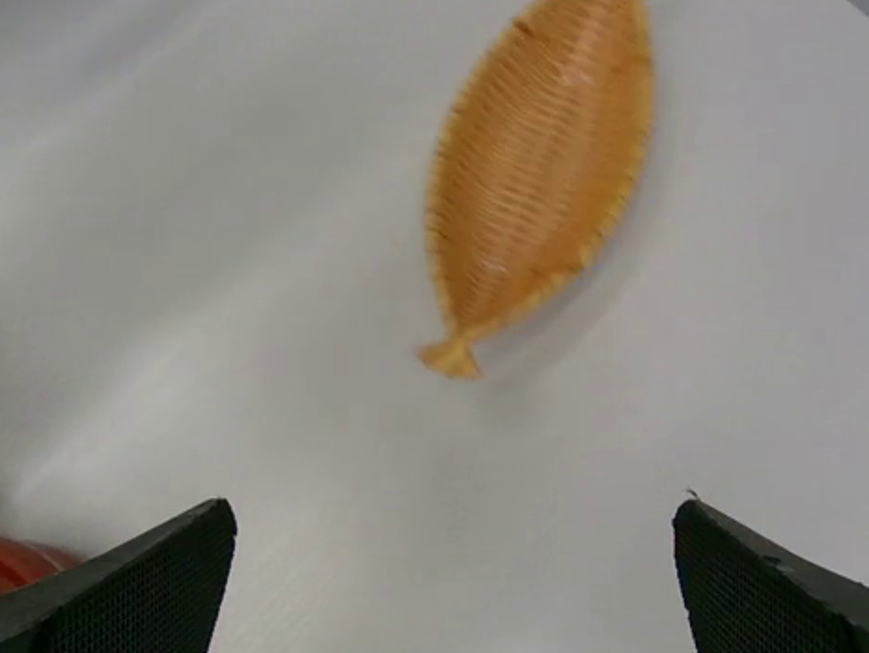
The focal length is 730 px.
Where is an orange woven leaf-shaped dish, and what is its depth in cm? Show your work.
Location: (547, 163)
Edges: (444, 125), (627, 204)
Apparent size = √((627 - 444)² + (204 - 125)²) = 199 px
Physical size ≈ 11.0 cm
Distance from the camera = focal length · physical size / apparent size = 730 · 11.0 / 199 = 40.4 cm
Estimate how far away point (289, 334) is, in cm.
38.9
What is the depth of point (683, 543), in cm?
14.9
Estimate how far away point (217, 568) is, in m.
0.140
